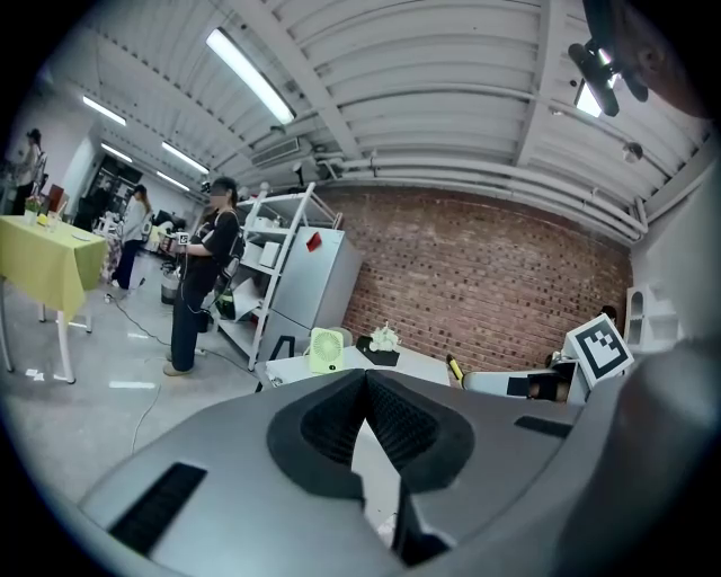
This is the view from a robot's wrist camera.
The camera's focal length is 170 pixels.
Looking at the spot at pixel (243, 283) and the spot at pixel (363, 363), what sits nearer the lens is the spot at pixel (363, 363).
Measured from the camera, the spot at pixel (311, 133) is 1.81 metres away.
Of the spot at pixel (368, 353) and the spot at pixel (220, 174), the one farther from the camera is the spot at pixel (220, 174).
As the crow flies, the spot at pixel (311, 133) to the spot at pixel (368, 353) is 2.72 metres.
